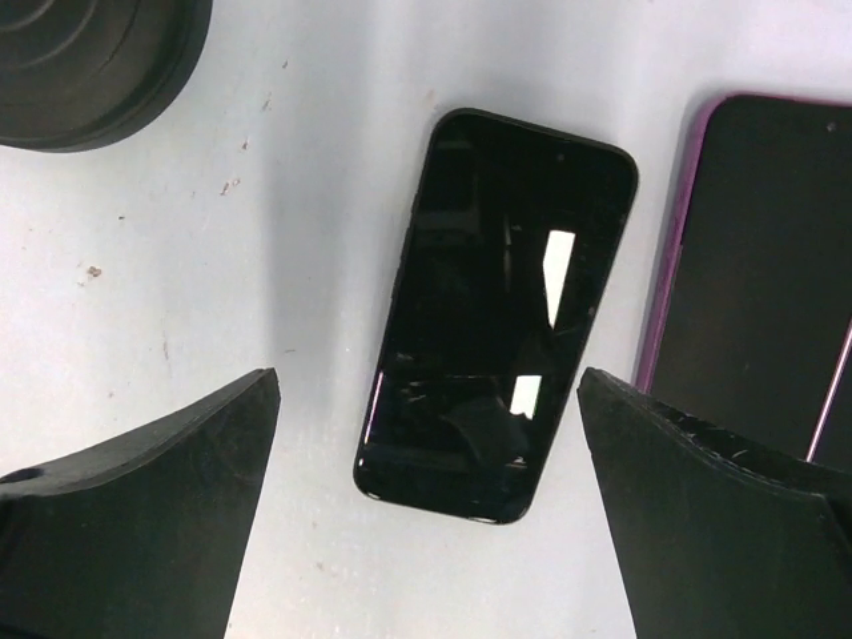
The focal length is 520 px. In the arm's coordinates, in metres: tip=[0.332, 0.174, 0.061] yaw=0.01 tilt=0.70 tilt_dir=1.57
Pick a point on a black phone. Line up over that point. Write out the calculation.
Black phone: at (499, 313)
Where the gripper would land: (428, 348)
Gap right in the picture ≈ 0.026 m
Gap up in the picture ≈ 0.014 m
Picture right, in the arm's axes = (cos(yaw), sin(yaw)) = (cos(0.01), sin(0.01)) = (1.000, 0.010)
Picture up, in the arm's axes = (-sin(yaw), cos(yaw)) = (-0.010, 1.000)
Move = gap right × picture right + gap up × picture up = 0.026 × (1.000, 0.010) + 0.014 × (-0.010, 1.000) = (0.026, 0.014) m
Goal = tip + move = (0.332, 0.174) + (0.026, 0.014) = (0.358, 0.188) m
Distance to move = √(0.026² + 0.014²) = 0.030 m
Already lined up (within 0.02 m)? 0.030 ≥ 0.02, so no
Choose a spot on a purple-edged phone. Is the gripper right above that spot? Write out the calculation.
Purple-edged phone: at (766, 280)
Where the gripper would land: (428, 348)
Gap right in the picture ≈ 0.120 m
Gap up in the picture ≈ 0.025 m
Picture right, in the arm's axes = (cos(yaw), sin(yaw)) = (cos(0.01), sin(0.01)) = (1.000, 0.010)
Picture up, in the arm's axes = (-sin(yaw), cos(yaw)) = (-0.010, 1.000)
Move = gap right × picture right + gap up × picture up = 0.120 × (1.000, 0.010) + 0.025 × (-0.010, 1.000) = (0.120, 0.026) m
Goal = tip + move = (0.332, 0.174) + (0.120, 0.026) = (0.452, 0.200) m
Distance to move = √(0.120² + 0.026²) = 0.123 m
Lined up (within 0.02 m)? 0.123 ≥ 0.02, so no
